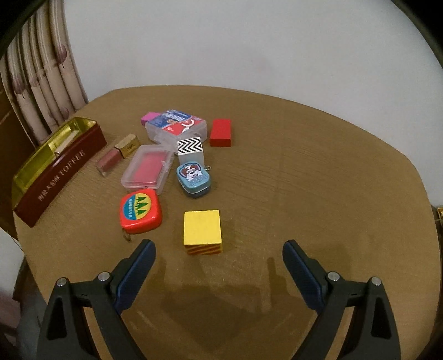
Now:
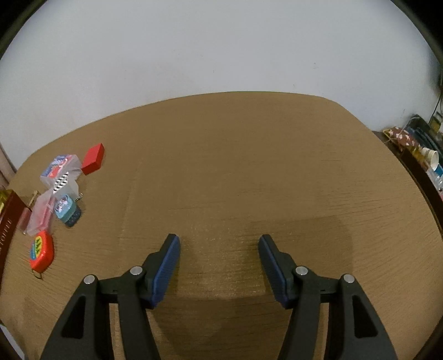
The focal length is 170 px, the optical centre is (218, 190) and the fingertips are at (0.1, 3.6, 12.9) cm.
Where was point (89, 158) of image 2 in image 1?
[221, 132]
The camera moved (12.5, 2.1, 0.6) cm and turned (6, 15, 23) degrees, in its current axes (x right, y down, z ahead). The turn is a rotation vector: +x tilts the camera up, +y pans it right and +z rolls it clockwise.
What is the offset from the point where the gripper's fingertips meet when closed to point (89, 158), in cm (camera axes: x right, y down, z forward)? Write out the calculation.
In image 1: (221, 132)
Lens distortion: too large to triangulate
Estimated depth ~ 20.7 cm
Right of the camera ~ -20.3 cm
Down from the camera ~ -5.0 cm
Offset = (right, down, depth) - fingertips = (-20.3, -5.0, 20.7) - (0.1, 3.6, 12.9) = (-20.4, -8.6, 7.8) cm
Between the fingers? no
